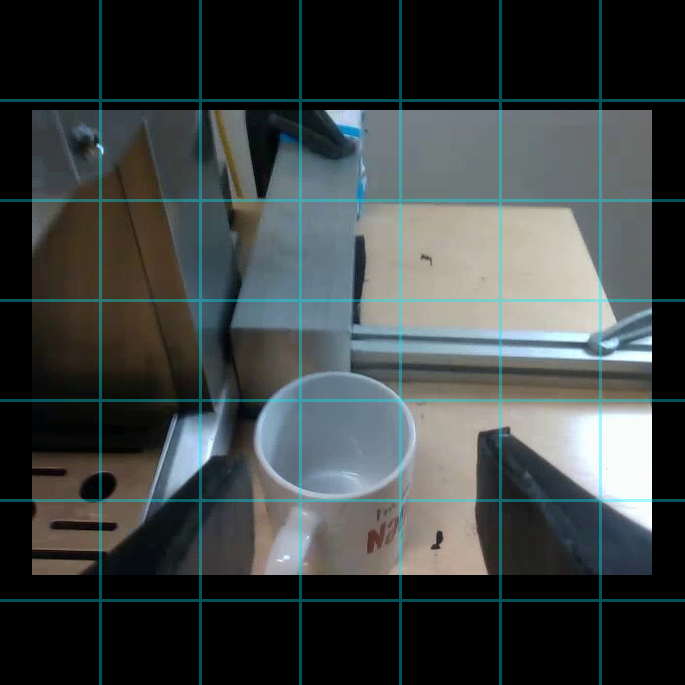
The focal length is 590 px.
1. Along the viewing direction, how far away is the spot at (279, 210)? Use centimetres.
around 47.4 cm
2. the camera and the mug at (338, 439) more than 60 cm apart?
no
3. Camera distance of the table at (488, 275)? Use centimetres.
around 55.0 cm
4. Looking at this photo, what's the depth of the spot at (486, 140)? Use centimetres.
around 105.2 cm
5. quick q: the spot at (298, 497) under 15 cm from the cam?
no
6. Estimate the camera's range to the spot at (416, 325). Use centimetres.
around 49.7 cm
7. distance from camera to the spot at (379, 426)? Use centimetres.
around 32.8 cm
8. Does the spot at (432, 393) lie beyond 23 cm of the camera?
yes
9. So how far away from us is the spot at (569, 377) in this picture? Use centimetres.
around 44.3 cm
